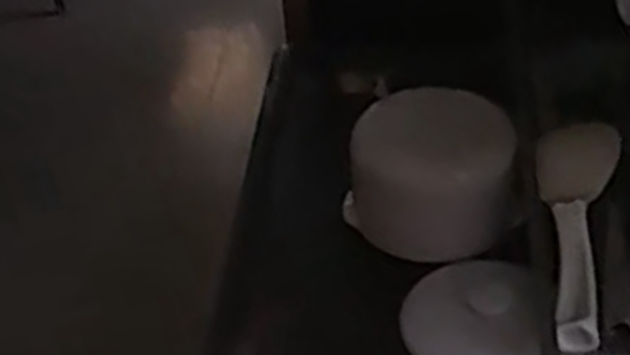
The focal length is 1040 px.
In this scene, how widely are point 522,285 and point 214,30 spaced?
77.60 inches

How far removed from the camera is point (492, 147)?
72.6 centimetres

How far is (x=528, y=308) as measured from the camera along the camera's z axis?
2.233ft

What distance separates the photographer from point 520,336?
675 mm

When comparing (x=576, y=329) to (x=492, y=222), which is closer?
(x=576, y=329)

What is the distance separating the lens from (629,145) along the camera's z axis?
716 mm

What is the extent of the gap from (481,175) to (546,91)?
0.603 ft

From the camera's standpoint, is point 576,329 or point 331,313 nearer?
point 576,329

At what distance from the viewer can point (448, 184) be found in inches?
28.59

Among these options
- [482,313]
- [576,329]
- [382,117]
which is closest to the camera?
[576,329]

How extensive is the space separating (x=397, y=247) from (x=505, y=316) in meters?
0.116

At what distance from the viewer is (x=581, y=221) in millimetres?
684

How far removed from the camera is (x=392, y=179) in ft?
2.463

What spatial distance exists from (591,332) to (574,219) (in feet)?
0.295

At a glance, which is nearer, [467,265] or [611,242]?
[611,242]

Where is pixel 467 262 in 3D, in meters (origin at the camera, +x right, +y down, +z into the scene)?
(0.109, 0.060, 0.748)

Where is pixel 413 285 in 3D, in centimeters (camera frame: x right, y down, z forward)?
(7.1, 7.8, 75.2)

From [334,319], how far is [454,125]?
0.162m

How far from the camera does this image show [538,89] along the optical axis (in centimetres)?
88.5

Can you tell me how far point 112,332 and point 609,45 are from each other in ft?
4.991

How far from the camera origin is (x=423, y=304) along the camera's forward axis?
722mm

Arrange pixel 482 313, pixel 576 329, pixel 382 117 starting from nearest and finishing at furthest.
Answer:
pixel 576 329, pixel 482 313, pixel 382 117

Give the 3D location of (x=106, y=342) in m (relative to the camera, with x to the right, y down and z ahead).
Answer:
(-0.441, 0.350, 2.175)
